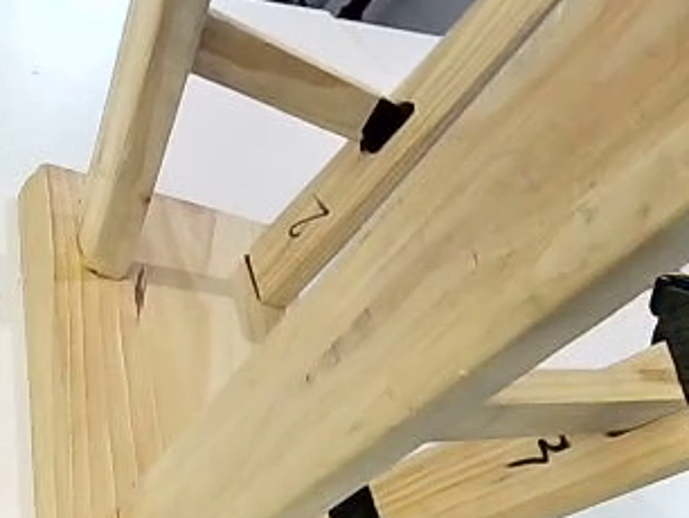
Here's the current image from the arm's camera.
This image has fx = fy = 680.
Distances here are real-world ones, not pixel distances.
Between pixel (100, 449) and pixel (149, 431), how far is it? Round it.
2 centimetres
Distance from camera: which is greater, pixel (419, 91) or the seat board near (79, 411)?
pixel (419, 91)
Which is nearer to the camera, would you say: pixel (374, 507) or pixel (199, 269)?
pixel (374, 507)
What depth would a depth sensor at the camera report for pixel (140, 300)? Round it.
29 centimetres
